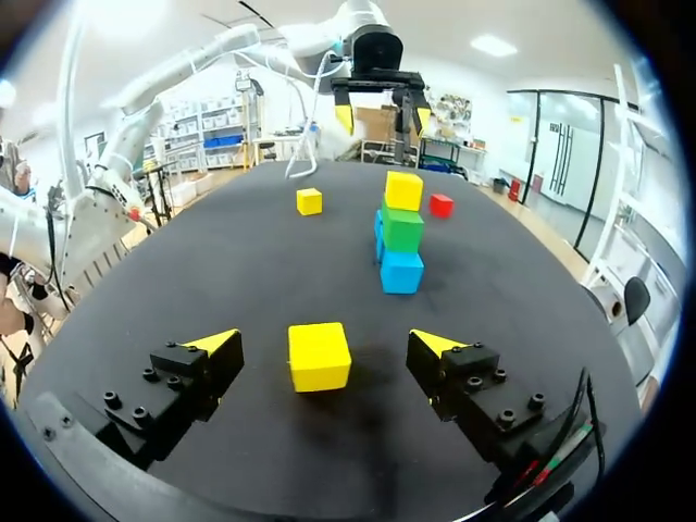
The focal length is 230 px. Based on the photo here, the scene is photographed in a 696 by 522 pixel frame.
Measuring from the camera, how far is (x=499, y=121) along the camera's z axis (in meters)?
3.216

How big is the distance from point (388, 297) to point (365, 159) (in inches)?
150.88

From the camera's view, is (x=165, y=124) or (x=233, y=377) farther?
(x=165, y=124)

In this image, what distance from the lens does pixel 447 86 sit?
10.323 feet

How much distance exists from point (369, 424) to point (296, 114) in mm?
4576

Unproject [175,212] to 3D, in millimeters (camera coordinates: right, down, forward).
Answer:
(-1974, -507, 2370)

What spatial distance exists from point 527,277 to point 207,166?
17.476 feet

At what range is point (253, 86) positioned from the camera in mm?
3315

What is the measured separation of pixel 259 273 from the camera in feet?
0.700

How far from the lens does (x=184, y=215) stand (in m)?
0.335

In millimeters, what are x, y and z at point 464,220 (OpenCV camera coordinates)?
(228, -57, 349)

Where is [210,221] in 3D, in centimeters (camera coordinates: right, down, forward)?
(-18.8, -4.9, 31.6)

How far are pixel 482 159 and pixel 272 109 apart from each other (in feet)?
14.178

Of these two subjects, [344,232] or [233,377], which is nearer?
[233,377]

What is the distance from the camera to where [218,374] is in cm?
7.4

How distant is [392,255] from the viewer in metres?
0.194

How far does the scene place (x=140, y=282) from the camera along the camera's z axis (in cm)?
18.6

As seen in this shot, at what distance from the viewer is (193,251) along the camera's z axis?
242 mm

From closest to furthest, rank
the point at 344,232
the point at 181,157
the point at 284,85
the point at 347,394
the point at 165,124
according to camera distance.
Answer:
the point at 347,394
the point at 344,232
the point at 165,124
the point at 284,85
the point at 181,157

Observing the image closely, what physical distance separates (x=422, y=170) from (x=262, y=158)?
3717 mm

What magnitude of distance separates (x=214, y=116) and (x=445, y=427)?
205.99 inches

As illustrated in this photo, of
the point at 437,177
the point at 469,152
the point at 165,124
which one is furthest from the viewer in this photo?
the point at 469,152

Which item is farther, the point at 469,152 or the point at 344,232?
the point at 469,152
